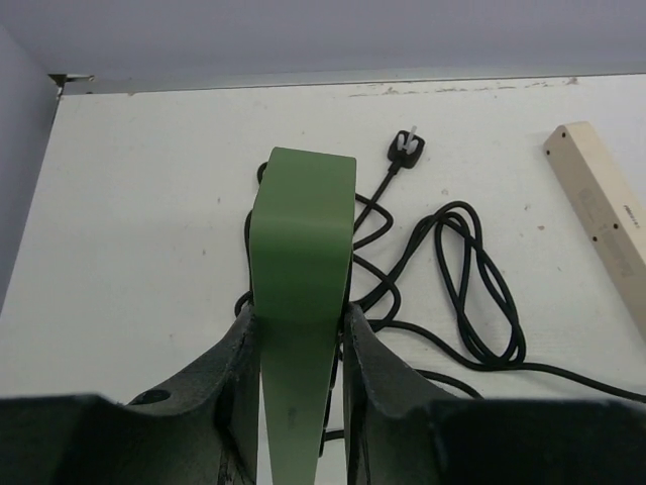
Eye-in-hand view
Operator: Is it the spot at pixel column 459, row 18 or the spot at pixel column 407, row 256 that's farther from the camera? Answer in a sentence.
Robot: Of the spot at pixel column 459, row 18 and the spot at pixel column 407, row 256, the one farther from the camera is the spot at pixel column 459, row 18.
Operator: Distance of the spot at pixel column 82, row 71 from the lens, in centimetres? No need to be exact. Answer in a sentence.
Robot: The photo places the spot at pixel column 82, row 71 at a depth of 52 centimetres.
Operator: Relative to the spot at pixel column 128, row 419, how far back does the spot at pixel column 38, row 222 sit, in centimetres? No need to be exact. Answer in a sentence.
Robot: How much farther the spot at pixel column 38, row 222 is than the spot at pixel column 128, row 419 from the camera: 39 centimetres.
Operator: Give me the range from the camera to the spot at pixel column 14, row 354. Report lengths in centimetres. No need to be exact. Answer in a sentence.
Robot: The depth of the spot at pixel column 14, row 354 is 38 centimetres.
